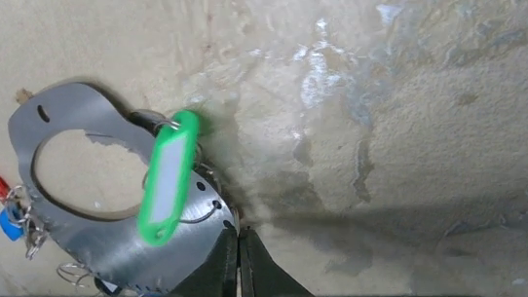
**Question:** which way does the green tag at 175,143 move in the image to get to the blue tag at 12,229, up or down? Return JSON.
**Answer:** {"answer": "down"}

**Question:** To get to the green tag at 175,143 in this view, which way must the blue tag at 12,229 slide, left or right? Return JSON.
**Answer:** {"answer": "right"}

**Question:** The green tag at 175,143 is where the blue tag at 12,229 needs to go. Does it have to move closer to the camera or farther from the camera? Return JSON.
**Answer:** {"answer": "closer"}

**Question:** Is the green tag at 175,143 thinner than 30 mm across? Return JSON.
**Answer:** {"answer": true}

